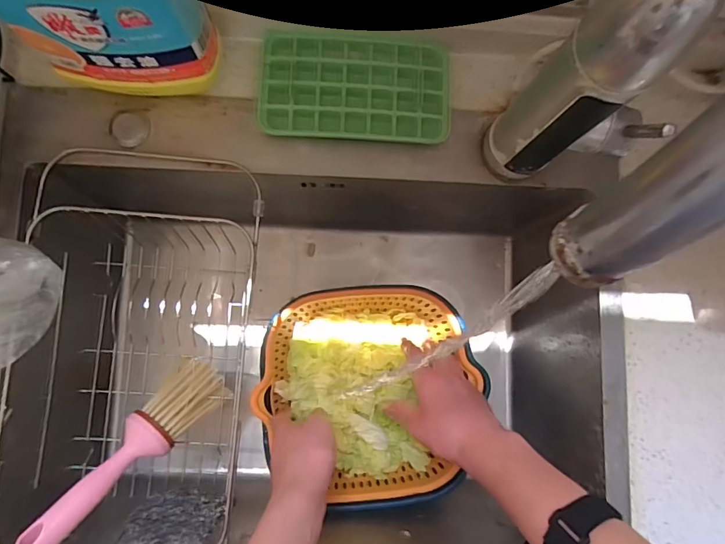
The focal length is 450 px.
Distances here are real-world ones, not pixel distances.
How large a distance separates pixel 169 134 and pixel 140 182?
20.0 centimetres

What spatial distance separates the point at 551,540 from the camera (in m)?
0.329

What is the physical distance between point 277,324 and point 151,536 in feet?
0.743

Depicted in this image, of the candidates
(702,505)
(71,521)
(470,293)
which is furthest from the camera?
(470,293)

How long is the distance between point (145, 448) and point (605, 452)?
1.434 ft

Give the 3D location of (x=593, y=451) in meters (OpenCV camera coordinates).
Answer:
(0.225, 0.175, 0.437)

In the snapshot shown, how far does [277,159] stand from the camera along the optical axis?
0.437m

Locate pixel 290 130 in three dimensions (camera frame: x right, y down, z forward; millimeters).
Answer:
(-68, -132, 421)

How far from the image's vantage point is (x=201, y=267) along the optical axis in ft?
2.236

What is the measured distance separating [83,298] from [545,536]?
468 mm

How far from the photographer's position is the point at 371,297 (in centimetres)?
54.5

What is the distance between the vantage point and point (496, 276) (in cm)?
62.3

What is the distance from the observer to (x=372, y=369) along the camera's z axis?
0.553 metres

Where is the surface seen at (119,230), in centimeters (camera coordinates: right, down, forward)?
(-32.2, -5.5, 59.4)

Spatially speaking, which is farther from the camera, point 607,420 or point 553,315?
point 553,315

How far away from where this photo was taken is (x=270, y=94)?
42.1 cm

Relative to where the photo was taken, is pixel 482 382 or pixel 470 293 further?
pixel 470 293

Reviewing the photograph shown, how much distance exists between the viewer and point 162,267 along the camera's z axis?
662 millimetres

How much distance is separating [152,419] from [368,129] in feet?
1.145

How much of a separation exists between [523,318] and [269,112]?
409 millimetres

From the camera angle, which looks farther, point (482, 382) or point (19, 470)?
point (482, 382)

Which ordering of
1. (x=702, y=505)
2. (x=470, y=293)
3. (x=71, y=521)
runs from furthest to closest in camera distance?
1. (x=470, y=293)
2. (x=702, y=505)
3. (x=71, y=521)

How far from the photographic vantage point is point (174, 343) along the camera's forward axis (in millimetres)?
665
